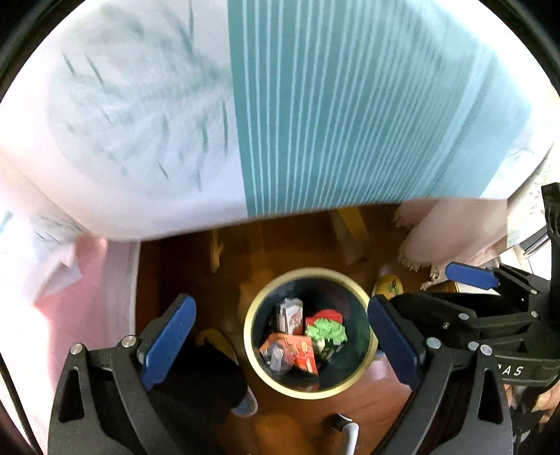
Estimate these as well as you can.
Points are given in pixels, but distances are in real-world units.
The straight-line distance between the point at (123, 288) and the point at (140, 185) is 0.314 metres.
Looking through the camera, the point at (140, 185) is about 0.087 metres away.
The camera sees the point at (324, 151) at a depth of 0.094 metres.
Going straight from the point at (307, 383) to the point at (337, 230) covers 0.510 metres.
The z-distance from the camera to the point at (337, 230) is 0.735 metres.
